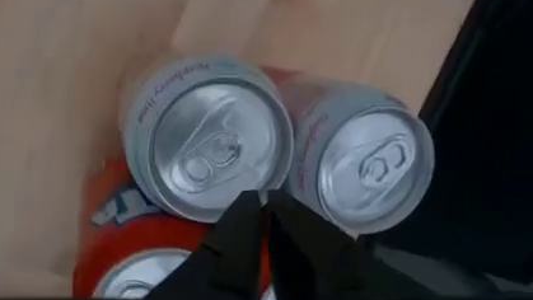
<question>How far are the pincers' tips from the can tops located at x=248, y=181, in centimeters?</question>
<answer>4.4 centimeters</answer>
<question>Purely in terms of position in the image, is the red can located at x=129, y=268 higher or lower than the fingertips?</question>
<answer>lower</answer>
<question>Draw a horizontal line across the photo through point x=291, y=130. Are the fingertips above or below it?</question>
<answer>below</answer>
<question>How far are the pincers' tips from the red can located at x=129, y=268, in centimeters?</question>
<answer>6.6 centimeters</answer>
